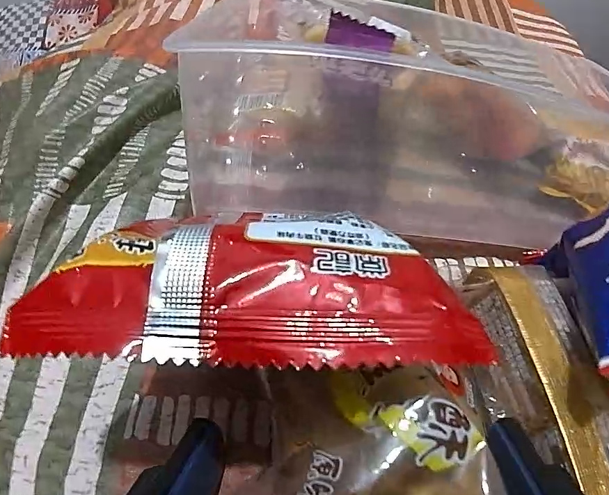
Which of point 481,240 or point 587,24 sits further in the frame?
point 587,24

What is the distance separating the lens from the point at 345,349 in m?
0.07

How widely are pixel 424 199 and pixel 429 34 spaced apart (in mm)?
155

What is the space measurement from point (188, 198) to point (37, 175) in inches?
3.44

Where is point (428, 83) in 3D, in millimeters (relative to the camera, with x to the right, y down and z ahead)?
(37, -53, 125)

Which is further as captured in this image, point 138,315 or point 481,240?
point 481,240

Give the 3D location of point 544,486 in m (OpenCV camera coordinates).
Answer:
(0.047, 0.046, 0.065)

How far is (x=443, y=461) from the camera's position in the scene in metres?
0.07

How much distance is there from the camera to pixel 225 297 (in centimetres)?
7.1

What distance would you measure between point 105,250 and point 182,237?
1.6 centimetres

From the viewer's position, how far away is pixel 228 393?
12.9 centimetres

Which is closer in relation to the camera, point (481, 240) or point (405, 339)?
point (405, 339)

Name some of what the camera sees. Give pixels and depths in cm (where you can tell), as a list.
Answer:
- translucent plastic box (426, 142): 14.2 cm
- crinkly clear cracker packet (377, 490)

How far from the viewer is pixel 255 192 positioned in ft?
0.52

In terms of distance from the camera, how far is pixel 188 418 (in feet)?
0.41

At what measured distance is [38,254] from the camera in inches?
6.76

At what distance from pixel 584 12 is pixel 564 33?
1.46 m

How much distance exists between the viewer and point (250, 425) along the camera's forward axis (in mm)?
121
